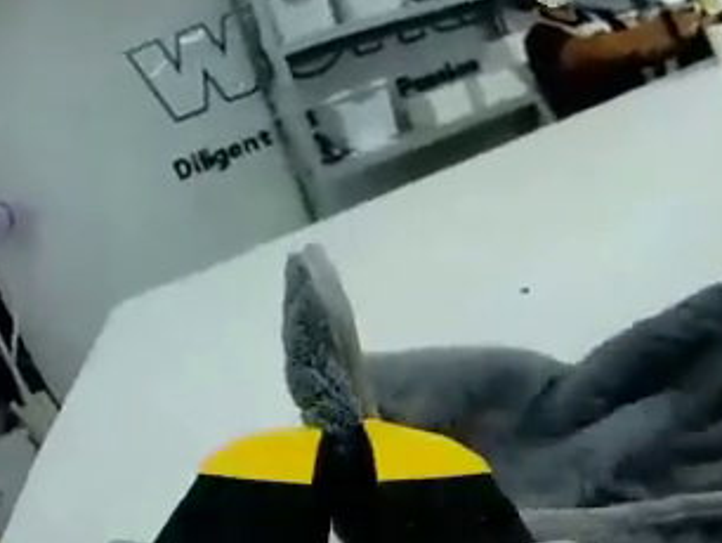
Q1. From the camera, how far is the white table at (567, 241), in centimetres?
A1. 47.9 centimetres.

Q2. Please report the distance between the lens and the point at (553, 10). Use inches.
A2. 62.5 inches.

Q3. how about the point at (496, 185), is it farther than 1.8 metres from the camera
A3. No.

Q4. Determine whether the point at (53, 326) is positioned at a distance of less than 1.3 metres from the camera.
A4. No.

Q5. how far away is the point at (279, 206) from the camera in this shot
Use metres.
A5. 2.598 metres.

